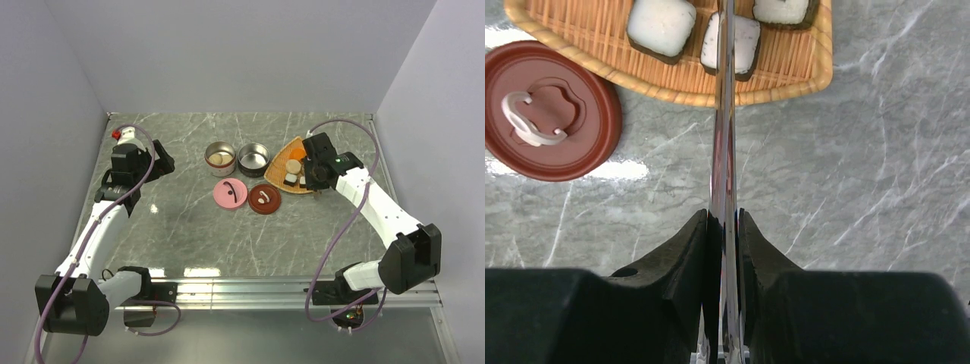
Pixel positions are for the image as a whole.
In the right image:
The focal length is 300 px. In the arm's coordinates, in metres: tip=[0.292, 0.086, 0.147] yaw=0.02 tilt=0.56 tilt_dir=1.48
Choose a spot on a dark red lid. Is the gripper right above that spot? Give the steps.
Dark red lid: at (549, 114)
Where the gripper would land: (718, 153)
Offset right in the picture ≈ -0.137 m
Offset up in the picture ≈ 0.041 m
Picture right, in the arm's axes = (cos(yaw), sin(yaw)) = (cos(0.02), sin(0.02)) = (1.000, 0.020)
Picture up, in the arm's axes = (-sin(yaw), cos(yaw)) = (-0.020, 1.000)
Move = offset right · picture right + offset up · picture up = -0.137 · (1.000, 0.020) + 0.041 · (-0.020, 1.000) = (-0.138, 0.038) m
Goal = tip + move = (0.292, 0.086) + (-0.138, 0.038) = (0.154, 0.124) m
Length of the move = √((-0.138)² + 0.038²) = 0.143 m
Lined up (within 0.02 m)? 0.143 ≥ 0.02, so no
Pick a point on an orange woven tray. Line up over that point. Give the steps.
Orange woven tray: at (584, 30)
Where the gripper would land: (718, 153)
Offset right in the picture ≈ -0.098 m
Offset up in the picture ≈ 0.102 m
Picture right, in the arm's axes = (cos(yaw), sin(yaw)) = (cos(0.02), sin(0.02)) = (1.000, 0.020)
Picture up, in the arm's axes = (-sin(yaw), cos(yaw)) = (-0.020, 1.000)
Move = offset right · picture right + offset up · picture up = -0.098 · (1.000, 0.020) + 0.102 · (-0.020, 1.000) = (-0.100, 0.100) m
Goal = tip + move = (0.292, 0.086) + (-0.100, 0.100) = (0.192, 0.186) m
Length of the move = √((-0.100)² + 0.100²) = 0.141 m
Lined up to begin with (within 0.02 m)? 0.141 ≥ 0.02, so no
